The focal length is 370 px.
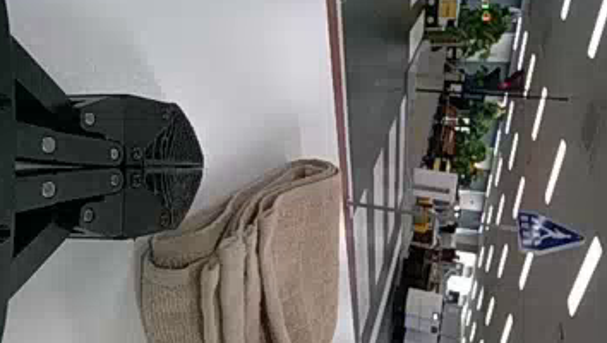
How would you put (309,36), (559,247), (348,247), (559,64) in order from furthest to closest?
(559,64) → (348,247) → (559,247) → (309,36)

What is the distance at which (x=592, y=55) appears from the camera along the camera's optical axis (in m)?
5.108

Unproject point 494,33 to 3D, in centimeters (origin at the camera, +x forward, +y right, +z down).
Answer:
(805.0, 432.2, -312.4)

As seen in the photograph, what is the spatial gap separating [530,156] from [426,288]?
4.054 m

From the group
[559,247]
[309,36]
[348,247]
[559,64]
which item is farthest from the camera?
[559,64]

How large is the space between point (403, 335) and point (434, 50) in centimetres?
683.1

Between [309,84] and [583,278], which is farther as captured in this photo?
[583,278]

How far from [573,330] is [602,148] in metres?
2.378

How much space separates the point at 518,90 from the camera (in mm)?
5930

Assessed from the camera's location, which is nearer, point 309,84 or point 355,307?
point 309,84

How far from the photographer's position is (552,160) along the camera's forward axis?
21.633ft

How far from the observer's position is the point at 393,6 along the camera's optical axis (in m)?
4.747

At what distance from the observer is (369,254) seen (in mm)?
5084

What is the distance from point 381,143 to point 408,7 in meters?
2.501

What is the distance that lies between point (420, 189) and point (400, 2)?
12.873 ft

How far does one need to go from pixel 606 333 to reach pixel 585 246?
4.067ft

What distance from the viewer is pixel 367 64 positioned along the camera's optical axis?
3.848 metres

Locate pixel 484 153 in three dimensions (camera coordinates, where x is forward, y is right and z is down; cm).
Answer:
(1087.2, 547.2, -54.5)

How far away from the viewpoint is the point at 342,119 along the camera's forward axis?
3.257m

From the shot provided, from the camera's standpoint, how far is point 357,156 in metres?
3.886

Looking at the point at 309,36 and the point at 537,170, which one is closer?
the point at 309,36

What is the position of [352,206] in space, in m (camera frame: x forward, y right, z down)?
(3.837, 0.512, 0.363)

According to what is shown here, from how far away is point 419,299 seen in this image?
8.148m
